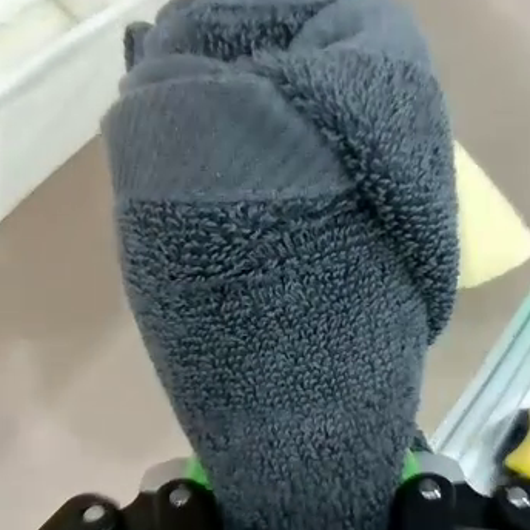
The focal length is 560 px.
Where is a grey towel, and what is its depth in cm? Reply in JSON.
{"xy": [278, 131], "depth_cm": 8.0}
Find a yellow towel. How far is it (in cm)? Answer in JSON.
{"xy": [499, 244], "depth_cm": 37.1}
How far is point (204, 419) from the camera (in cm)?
9.4
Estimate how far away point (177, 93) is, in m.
0.08
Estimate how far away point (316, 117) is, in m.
0.08
